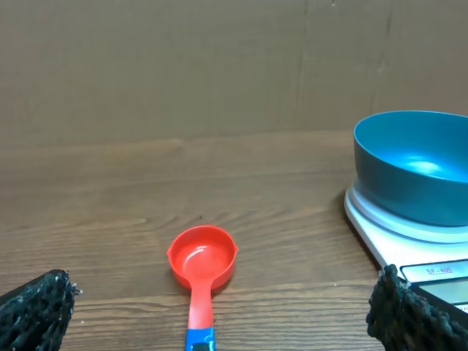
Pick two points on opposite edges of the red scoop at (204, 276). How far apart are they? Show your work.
Actual size ≈ 4.9 cm
Edge pixels: (181, 283), (234, 268)
Size in the image = sqrt((234 - 181)^2 + (283 - 268)^2) = 55 px
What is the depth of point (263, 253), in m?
0.338
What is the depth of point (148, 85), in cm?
56.2
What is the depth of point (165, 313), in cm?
28.0
